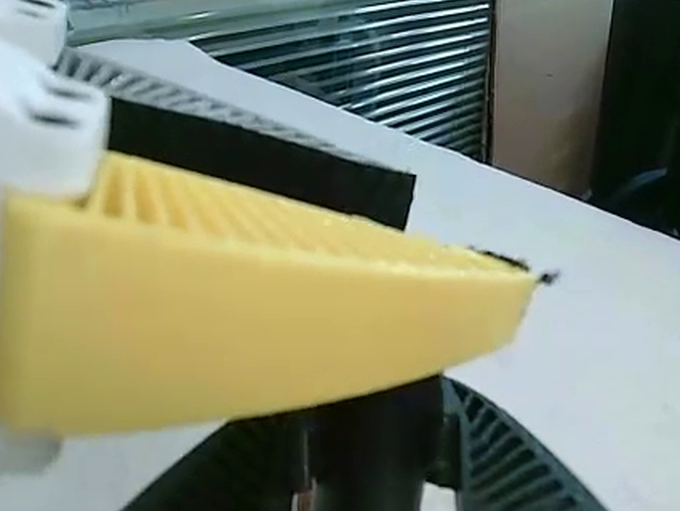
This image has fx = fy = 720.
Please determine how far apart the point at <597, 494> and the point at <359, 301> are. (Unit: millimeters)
about 247 mm

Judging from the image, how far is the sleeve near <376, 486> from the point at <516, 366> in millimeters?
about 260 mm

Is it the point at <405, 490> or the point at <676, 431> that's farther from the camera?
the point at <676, 431>

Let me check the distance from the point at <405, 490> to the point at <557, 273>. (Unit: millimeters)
about 356 mm

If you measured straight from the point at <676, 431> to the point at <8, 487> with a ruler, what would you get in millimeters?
about 288 mm

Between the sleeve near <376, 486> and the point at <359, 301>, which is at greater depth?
the sleeve near <376, 486>

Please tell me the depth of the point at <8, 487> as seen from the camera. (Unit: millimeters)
about 287 mm

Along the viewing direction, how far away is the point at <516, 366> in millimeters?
about 364 mm

